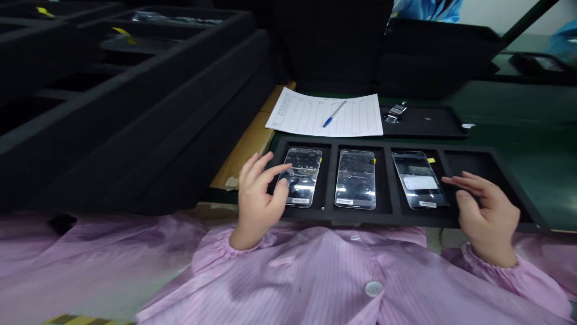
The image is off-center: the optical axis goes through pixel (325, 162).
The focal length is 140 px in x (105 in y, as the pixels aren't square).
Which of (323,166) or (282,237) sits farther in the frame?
(282,237)

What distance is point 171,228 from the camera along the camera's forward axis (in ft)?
1.235

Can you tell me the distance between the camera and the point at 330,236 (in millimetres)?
232

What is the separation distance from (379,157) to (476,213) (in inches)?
7.29

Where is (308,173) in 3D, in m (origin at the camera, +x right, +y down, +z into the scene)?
(-0.036, 0.030, 0.296)

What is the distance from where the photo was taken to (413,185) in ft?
0.941

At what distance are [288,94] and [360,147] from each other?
31.1 cm

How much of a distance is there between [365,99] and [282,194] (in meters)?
0.433

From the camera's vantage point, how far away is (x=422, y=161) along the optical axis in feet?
1.049

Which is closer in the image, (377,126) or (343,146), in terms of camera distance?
(343,146)

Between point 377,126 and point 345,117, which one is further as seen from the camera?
point 345,117

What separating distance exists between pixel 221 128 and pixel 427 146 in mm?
433

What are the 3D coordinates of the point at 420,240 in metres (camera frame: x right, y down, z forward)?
(0.290, 0.316, 0.437)

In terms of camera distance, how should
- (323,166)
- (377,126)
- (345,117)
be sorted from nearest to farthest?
1. (323,166)
2. (377,126)
3. (345,117)

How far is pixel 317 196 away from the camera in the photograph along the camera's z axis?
0.889 ft

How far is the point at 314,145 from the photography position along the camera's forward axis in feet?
1.089

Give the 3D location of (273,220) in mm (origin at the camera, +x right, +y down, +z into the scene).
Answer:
(-73, 105, 198)

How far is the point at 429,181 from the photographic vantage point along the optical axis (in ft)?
0.963

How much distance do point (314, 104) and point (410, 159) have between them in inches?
13.32

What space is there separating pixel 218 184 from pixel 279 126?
217 millimetres

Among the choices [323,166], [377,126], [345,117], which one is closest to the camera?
[323,166]

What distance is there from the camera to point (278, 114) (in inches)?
15.12

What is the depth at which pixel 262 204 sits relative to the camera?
0.189m
